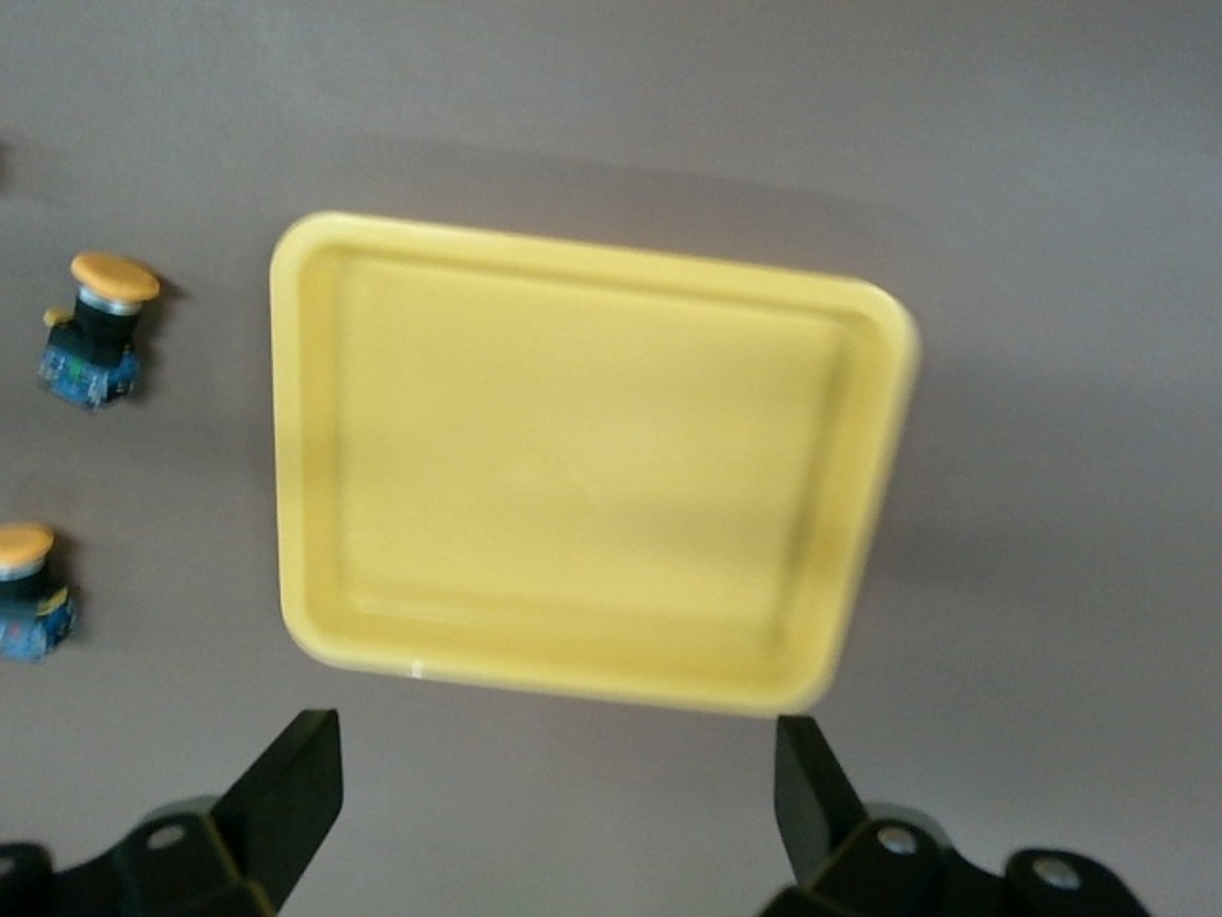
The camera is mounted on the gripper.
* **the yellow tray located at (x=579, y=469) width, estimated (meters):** 0.33
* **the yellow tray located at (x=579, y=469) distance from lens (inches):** 17
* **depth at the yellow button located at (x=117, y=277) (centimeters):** 38
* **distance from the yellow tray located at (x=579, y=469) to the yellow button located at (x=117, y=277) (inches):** 10
